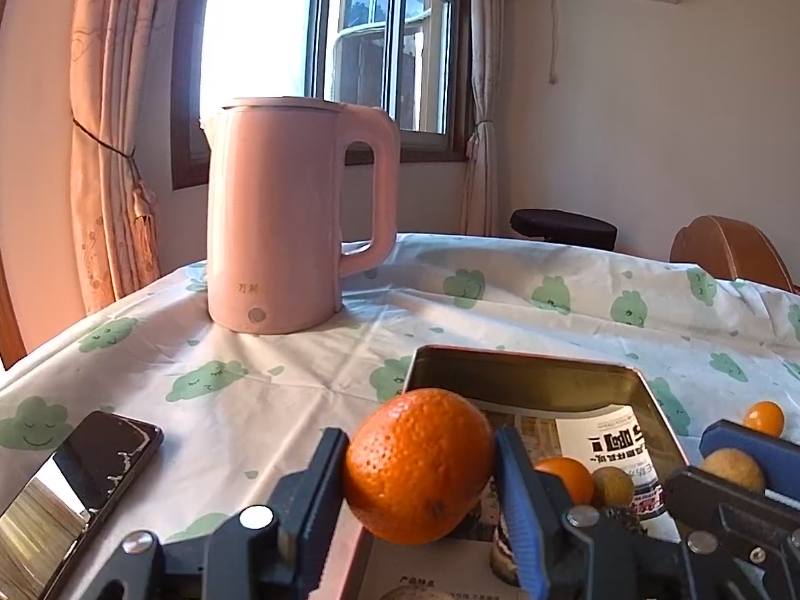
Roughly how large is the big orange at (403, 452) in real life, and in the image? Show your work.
Physical span ~ 3.6 cm
Endpoints: (365, 419), (469, 510)
Apparent span = sqrt((469 - 365)**2 + (510 - 419)**2) = 138 px
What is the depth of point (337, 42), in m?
1.317
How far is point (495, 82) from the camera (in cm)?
204.7
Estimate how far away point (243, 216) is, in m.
0.321
